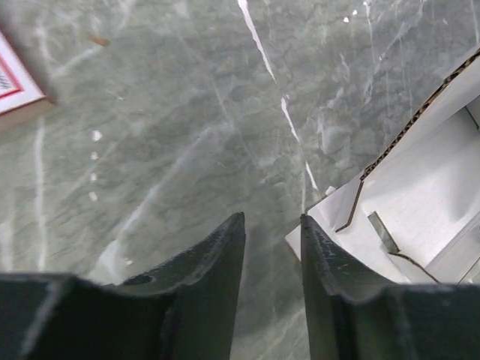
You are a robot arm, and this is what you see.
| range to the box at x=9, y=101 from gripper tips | 12 centimeters. |
